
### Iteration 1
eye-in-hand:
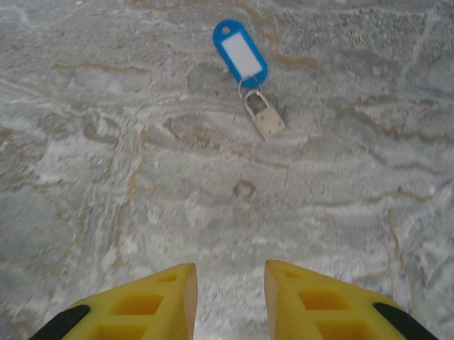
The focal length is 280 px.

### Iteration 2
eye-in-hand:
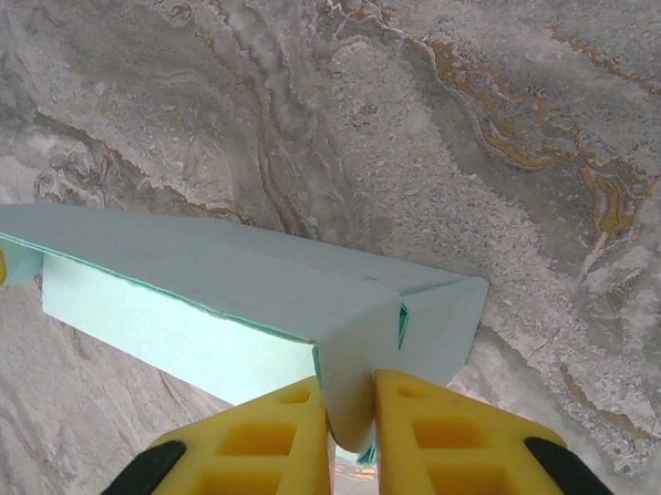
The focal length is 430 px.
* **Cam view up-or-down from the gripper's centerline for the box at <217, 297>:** up
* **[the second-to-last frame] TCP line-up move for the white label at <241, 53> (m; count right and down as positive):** +0.008, -0.064
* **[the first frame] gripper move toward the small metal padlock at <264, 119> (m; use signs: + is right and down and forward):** +0.022, -0.026, +0.104
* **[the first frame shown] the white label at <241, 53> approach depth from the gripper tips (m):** 0.130
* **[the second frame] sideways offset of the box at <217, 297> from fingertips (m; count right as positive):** -0.029
